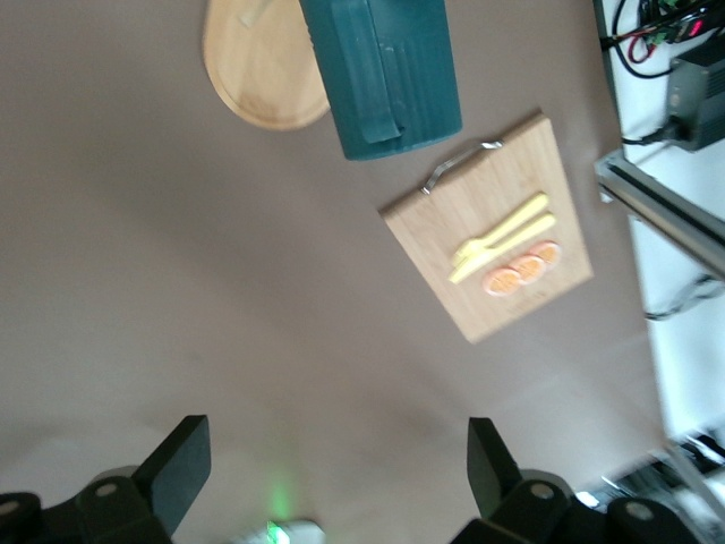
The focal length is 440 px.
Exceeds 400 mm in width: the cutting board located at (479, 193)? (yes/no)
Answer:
no
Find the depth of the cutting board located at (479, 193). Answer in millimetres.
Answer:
585 mm or so.
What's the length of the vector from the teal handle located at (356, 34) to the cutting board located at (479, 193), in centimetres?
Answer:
approx 41.0 cm
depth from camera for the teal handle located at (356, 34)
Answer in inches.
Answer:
Somewhere near 8.1 in.
